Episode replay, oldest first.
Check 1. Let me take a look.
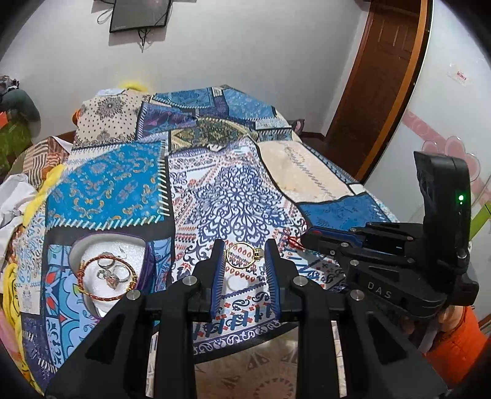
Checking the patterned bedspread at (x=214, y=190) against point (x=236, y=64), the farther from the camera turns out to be point (x=236, y=64).
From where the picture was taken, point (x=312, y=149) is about 43.4 cm away.
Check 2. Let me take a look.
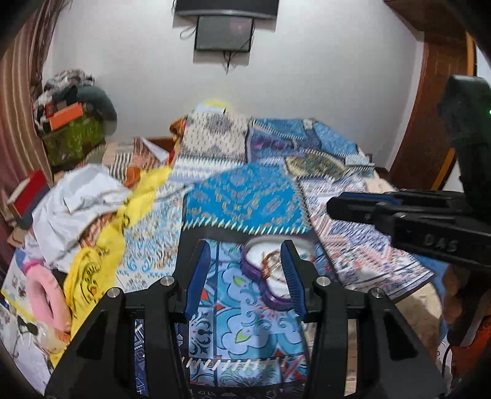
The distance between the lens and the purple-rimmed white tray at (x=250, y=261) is 23.2 cm.
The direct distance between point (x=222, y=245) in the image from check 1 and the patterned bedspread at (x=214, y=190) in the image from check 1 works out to 12.9 cm.
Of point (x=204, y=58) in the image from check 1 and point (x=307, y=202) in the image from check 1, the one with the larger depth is point (x=204, y=58) in the image from check 1.
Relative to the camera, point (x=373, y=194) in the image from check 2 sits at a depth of 13.4 cm.
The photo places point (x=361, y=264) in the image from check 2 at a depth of 21.2 cm.
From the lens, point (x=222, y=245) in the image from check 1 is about 11.4 cm away.
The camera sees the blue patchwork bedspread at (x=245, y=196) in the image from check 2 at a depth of 35.1 cm.
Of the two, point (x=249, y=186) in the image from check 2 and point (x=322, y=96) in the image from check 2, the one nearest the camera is point (x=249, y=186) in the image from check 2.
